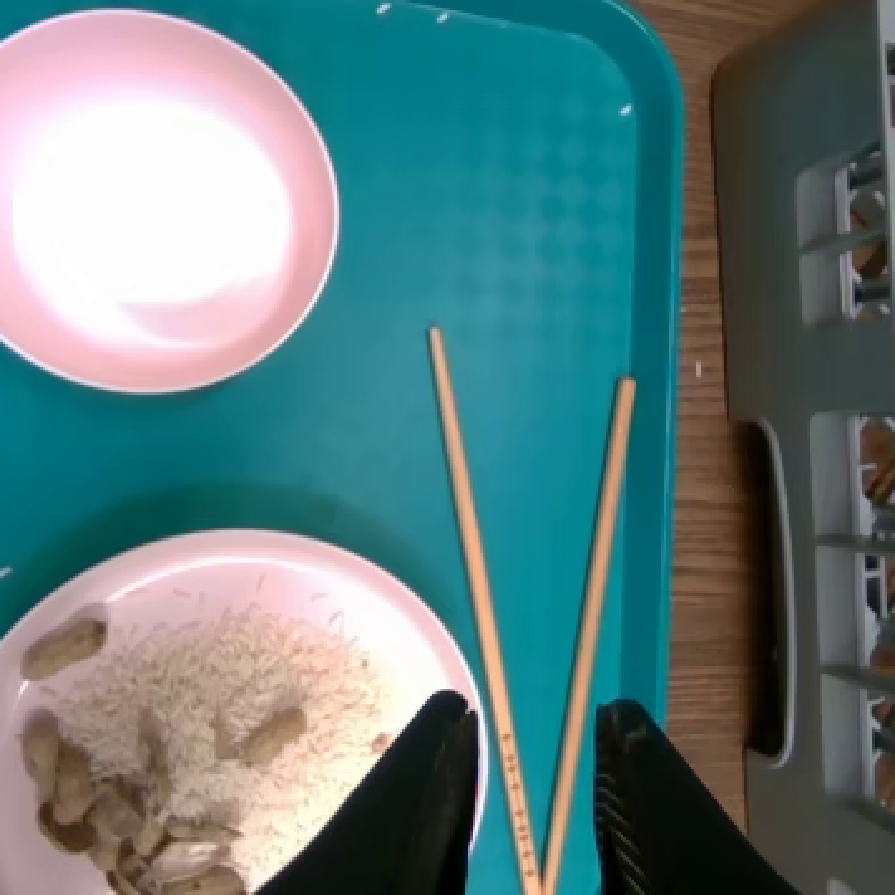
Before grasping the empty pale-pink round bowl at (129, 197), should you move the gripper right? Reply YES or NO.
NO.

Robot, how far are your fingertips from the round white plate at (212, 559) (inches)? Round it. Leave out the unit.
9

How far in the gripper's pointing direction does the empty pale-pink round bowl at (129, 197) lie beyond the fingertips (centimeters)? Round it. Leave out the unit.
22

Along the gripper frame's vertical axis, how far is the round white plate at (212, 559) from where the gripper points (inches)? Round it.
down 4

